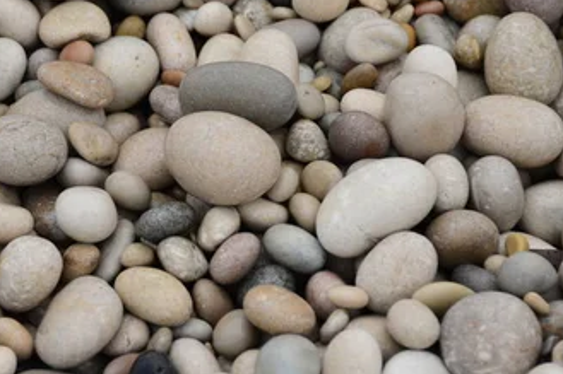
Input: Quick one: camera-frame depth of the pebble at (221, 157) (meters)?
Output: 0.713
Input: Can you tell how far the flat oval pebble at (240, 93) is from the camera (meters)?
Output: 0.736
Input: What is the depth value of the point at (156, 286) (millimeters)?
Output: 707
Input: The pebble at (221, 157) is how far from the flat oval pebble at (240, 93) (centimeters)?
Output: 3.5
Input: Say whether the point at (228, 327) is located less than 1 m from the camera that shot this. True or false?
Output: true
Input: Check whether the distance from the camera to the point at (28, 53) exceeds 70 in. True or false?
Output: false
